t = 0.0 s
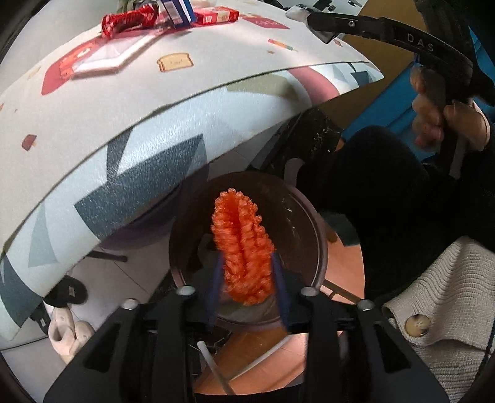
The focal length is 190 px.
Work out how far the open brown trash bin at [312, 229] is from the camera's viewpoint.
32.6 centimetres, roughly.
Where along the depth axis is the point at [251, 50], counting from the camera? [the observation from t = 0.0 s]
Close to 20.1 centimetres.
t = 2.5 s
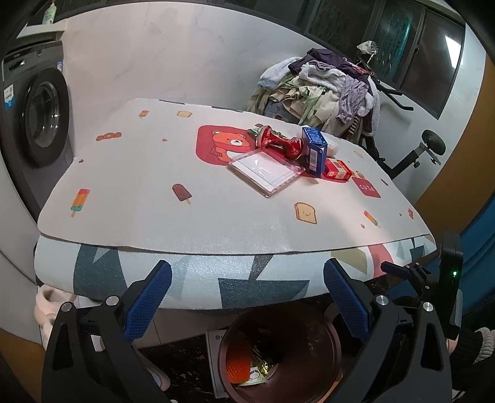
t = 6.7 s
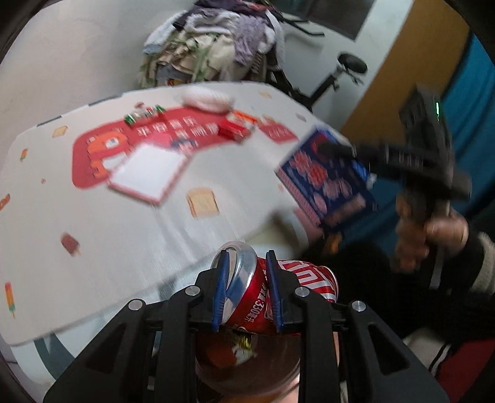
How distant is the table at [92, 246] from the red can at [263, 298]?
Roughly 21.6 centimetres.
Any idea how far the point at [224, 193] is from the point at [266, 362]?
Estimated: 43.4 centimetres.
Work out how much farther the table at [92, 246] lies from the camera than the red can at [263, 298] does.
Estimated 7.7 centimetres.
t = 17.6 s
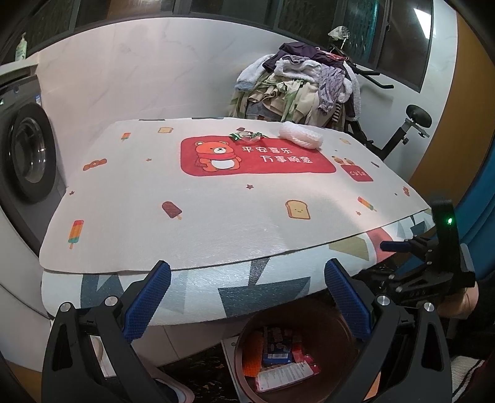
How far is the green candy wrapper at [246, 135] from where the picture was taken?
Around 45.7 centimetres.
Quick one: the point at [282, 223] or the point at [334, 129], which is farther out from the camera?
That would be the point at [334, 129].
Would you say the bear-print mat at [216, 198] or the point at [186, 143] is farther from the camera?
The point at [186, 143] is the more distant one.
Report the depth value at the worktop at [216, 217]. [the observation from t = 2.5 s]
Its depth is about 25.7 centimetres.
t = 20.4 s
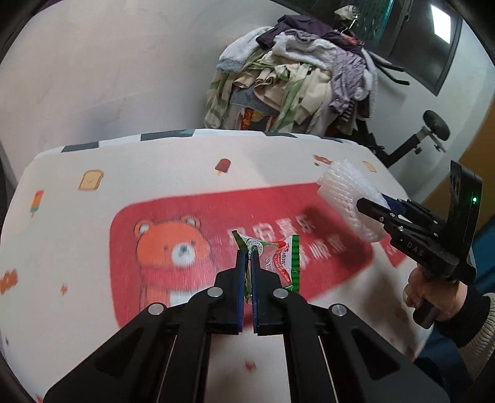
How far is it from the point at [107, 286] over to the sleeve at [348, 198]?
My estimate is 28.9 centimetres.
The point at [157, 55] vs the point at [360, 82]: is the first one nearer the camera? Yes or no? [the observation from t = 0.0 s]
yes
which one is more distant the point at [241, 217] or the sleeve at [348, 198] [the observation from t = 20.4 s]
My answer is the point at [241, 217].
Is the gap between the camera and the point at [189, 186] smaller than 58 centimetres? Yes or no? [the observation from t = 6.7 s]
yes
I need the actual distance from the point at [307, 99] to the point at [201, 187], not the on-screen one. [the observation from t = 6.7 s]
Best guess: 116.9 centimetres.
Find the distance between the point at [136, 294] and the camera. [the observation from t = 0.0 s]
48.8 centimetres, roughly.
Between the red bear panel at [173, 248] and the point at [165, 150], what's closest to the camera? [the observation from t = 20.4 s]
The red bear panel at [173, 248] is closer to the camera.
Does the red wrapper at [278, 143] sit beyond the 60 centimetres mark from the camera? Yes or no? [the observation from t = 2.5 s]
no
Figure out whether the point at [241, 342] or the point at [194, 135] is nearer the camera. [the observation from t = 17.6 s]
The point at [241, 342], I think.
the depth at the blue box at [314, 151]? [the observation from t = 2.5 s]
36.0 centimetres or so.
